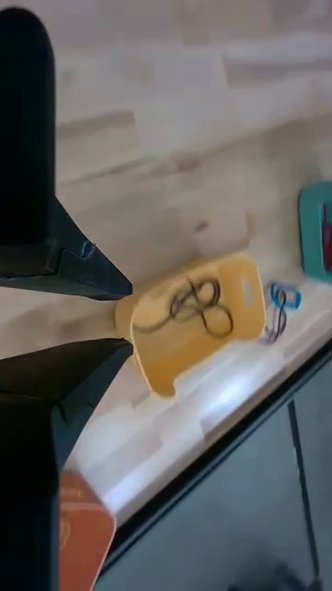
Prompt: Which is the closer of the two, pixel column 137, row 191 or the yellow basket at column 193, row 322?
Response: The closer one is pixel column 137, row 191.

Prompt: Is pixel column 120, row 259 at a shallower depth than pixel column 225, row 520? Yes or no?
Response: yes

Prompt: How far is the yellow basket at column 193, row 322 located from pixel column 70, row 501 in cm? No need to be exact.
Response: It's about 20 centimeters.

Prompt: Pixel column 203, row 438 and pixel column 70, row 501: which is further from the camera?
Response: It's pixel column 203, row 438.

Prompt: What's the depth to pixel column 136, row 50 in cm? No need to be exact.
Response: Roughly 27 centimeters from the viewpoint.

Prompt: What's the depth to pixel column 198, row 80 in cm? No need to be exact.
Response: Approximately 31 centimeters.

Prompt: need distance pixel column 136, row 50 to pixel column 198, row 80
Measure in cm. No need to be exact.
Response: Roughly 7 centimeters.

